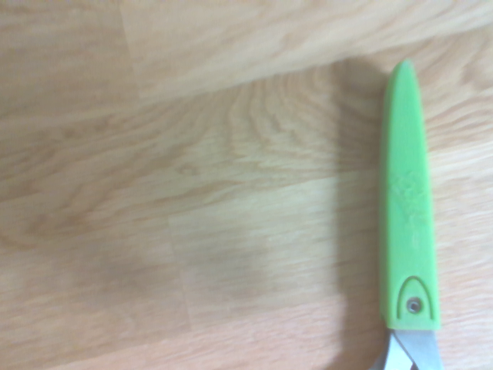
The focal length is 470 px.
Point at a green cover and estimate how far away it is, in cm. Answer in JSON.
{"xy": [408, 216], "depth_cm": 18.2}
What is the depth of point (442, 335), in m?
0.196
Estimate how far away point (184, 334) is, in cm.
19.7
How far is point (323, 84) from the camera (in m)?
0.209
